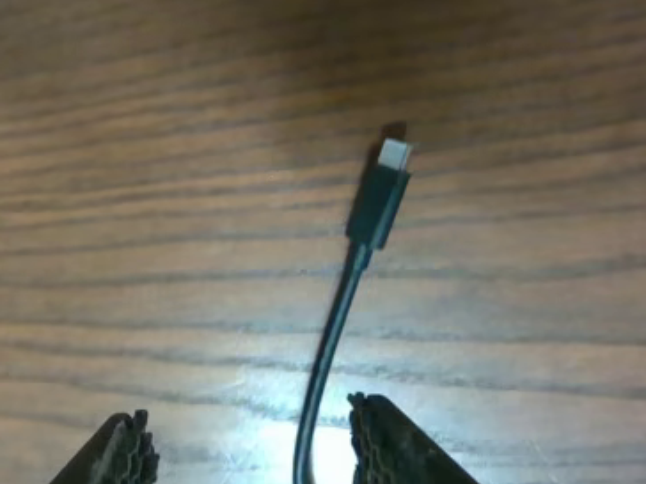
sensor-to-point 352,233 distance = 166 millimetres.
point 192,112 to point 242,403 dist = 92 millimetres.
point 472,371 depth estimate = 173 millimetres.
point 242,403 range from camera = 181 millimetres.
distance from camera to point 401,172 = 163 millimetres.
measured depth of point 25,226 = 178 millimetres.
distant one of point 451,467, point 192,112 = Point 192,112.
